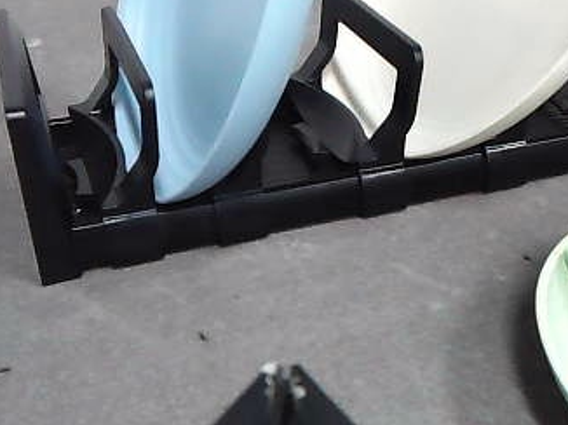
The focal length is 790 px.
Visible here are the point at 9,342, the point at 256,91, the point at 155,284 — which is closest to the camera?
the point at 256,91

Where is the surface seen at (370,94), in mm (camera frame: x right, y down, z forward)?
(47, -64, 435)

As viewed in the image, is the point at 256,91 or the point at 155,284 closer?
the point at 256,91

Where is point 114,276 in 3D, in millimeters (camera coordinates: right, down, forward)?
(-71, 27, 329)

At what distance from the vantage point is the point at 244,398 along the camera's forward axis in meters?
0.116

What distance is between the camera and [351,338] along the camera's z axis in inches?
11.73

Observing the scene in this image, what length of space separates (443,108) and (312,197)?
7.8cm

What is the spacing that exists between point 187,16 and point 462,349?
0.197 metres

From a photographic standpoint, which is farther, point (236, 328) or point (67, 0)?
point (67, 0)

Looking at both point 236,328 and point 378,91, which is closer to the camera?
point 236,328

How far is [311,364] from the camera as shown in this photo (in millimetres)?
286

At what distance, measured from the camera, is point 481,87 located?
36.3 cm

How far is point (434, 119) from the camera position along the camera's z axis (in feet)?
1.228

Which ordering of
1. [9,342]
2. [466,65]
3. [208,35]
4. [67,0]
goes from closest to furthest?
[9,342] < [208,35] < [466,65] < [67,0]

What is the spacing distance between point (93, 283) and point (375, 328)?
0.117m

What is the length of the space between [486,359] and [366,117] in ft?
0.569

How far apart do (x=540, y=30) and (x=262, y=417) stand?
282 mm

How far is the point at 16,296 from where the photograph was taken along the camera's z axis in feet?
1.044

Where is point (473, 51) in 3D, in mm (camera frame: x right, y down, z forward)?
(90, -77, 380)

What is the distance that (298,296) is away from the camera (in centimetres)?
31.9

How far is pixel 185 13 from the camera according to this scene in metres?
0.373

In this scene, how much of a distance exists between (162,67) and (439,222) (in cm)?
14.8

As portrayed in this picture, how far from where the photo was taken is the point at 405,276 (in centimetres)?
33.0
